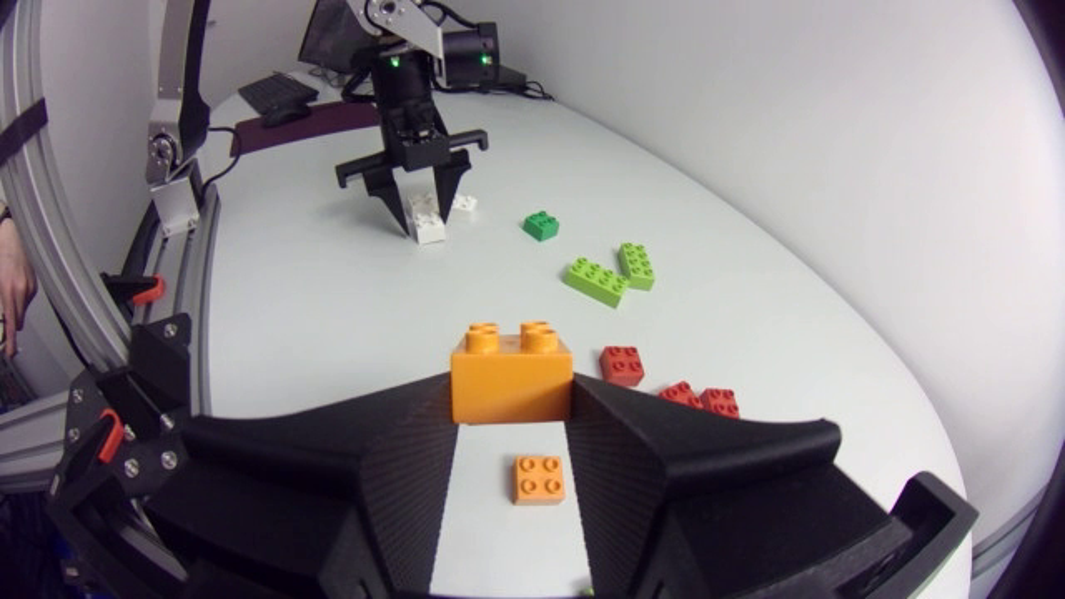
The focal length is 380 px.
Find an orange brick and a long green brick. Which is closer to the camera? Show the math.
Orange brick: pixel (511, 368), depth ≈ 9.2 cm
Long green brick: pixel (593, 280), depth ≈ 39.0 cm
Comparison: 9.2 < 39.0
Closer: orange brick
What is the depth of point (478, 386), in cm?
9.2
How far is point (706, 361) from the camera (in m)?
0.351
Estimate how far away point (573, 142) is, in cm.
77.6
